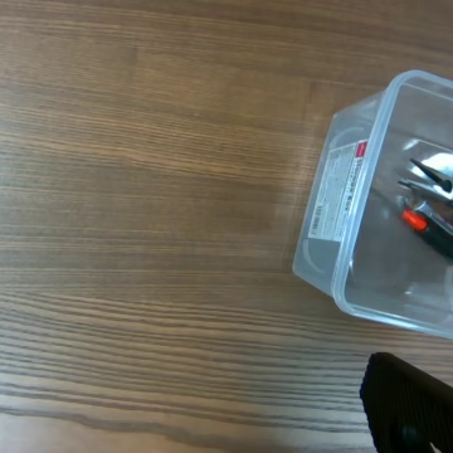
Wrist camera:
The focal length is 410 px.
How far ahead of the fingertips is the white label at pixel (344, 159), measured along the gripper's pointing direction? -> 25.1 cm
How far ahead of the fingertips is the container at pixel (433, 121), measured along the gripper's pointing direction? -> 30.7 cm
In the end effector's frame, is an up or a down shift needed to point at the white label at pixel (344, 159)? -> down
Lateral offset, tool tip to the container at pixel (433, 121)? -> right by 23.9 cm
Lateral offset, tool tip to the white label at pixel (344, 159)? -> right by 13.9 cm
